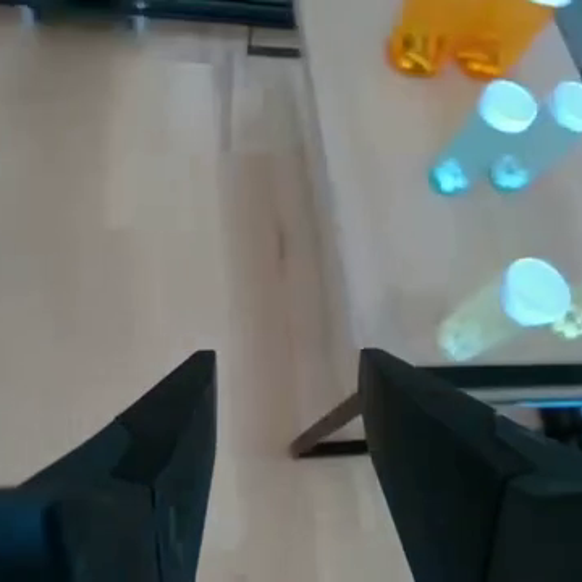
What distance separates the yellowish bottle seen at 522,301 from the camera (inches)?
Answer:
8.1 in
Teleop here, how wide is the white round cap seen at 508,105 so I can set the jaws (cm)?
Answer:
2.7 cm
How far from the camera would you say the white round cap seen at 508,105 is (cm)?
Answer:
25.2 cm
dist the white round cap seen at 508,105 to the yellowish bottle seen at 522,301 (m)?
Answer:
0.107 m
